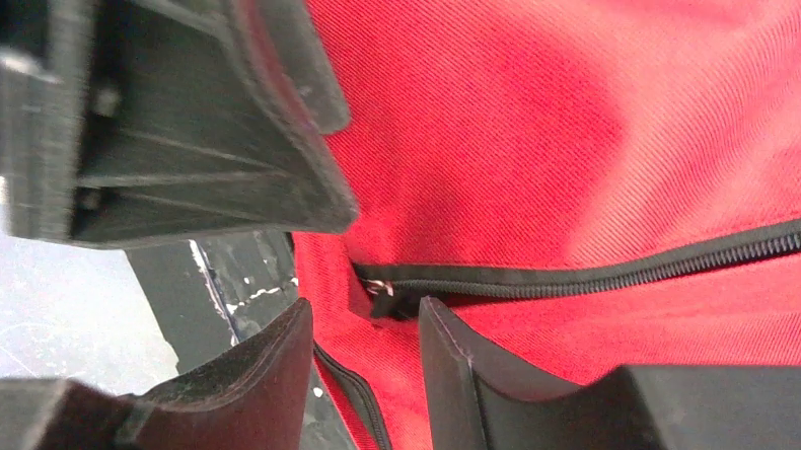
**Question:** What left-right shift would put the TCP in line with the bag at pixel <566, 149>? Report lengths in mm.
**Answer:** right by 66 mm

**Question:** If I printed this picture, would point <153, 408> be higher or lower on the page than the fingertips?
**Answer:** lower

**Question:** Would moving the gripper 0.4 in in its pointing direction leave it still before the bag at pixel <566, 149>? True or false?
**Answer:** true

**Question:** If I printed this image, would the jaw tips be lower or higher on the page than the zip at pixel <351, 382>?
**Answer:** higher

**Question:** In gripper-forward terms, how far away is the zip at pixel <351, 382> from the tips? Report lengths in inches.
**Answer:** around 0.5 in

